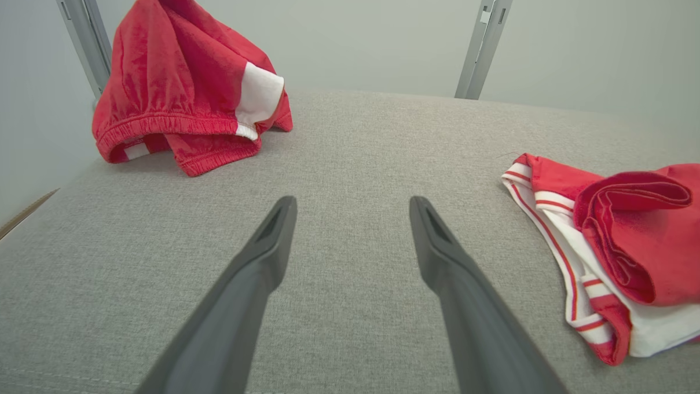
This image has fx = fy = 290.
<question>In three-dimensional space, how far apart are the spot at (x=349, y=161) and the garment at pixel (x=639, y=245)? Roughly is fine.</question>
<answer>Around 247 mm.</answer>
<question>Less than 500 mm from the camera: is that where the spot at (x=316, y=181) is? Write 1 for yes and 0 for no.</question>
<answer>1</answer>
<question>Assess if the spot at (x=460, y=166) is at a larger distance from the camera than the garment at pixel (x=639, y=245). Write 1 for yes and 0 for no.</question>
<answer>1</answer>
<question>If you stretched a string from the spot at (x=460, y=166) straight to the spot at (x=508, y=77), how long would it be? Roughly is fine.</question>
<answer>Around 641 mm.</answer>
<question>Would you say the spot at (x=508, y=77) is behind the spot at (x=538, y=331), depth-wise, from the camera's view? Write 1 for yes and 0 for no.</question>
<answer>1</answer>
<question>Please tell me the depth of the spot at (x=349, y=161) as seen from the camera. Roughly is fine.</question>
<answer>Depth: 302 mm.</answer>
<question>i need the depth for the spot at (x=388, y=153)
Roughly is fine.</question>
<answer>Roughly 319 mm from the viewpoint.</answer>
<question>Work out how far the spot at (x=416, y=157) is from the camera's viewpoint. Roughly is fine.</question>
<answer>Estimated at 317 mm.</answer>
